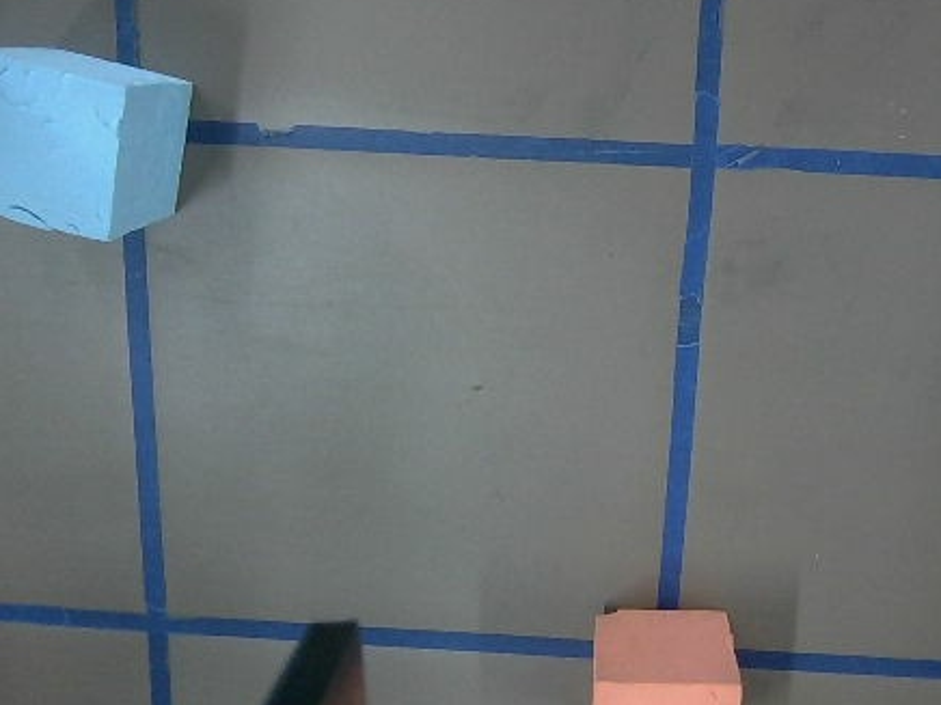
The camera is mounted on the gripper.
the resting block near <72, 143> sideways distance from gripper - 8.1 in left
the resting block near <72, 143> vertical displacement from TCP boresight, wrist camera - 3.4 in up
